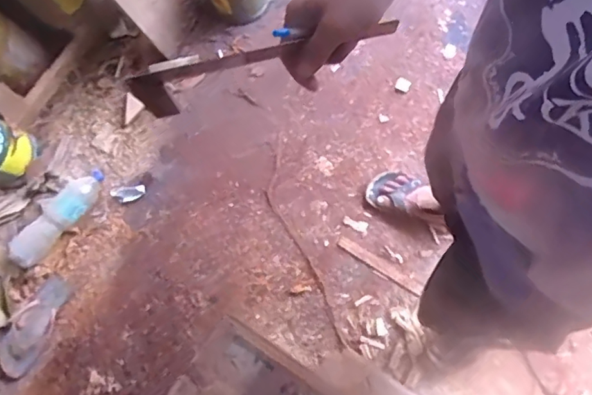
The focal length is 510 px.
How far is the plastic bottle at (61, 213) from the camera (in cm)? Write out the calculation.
Endpoints: (99, 170), (13, 262)
Physical span: about 31.7 cm
Span in pixels = sqrt((99 - 13)^2 + (262 - 170)^2) = 126 px
Distance from the camera = focal length * physical span / span in pixels = 510 * 31.7 / 126 = 128.3 cm
